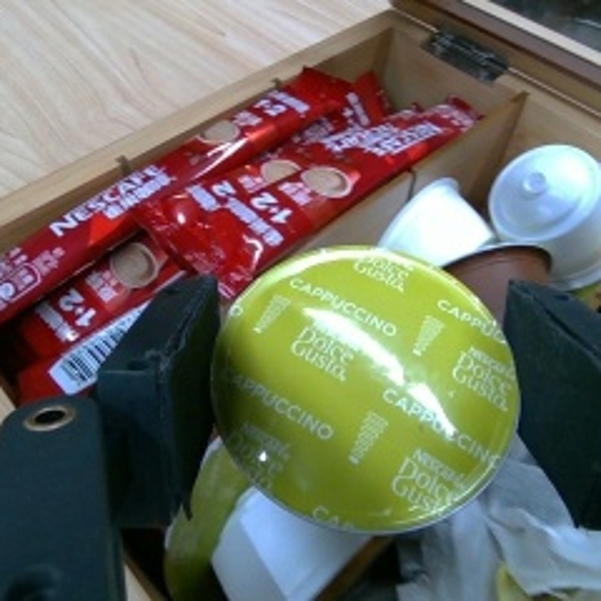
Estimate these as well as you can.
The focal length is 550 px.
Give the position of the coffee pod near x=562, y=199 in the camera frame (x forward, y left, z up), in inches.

[7.0, -3.1, 1.3]

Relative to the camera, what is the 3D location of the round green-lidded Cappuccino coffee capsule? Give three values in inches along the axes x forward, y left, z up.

[3.1, -0.3, -0.4]

